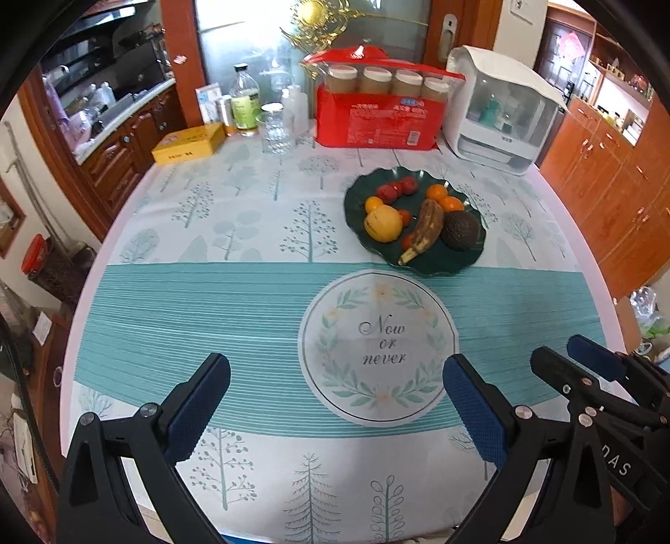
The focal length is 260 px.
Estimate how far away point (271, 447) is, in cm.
23.7
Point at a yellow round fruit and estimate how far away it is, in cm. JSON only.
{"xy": [382, 223], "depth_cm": 34.1}
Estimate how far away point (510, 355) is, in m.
0.291
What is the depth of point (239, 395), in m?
0.265
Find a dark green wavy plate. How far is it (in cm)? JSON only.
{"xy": [438, 261], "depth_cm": 35.6}
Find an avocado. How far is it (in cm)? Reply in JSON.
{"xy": [459, 233], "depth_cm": 33.6}
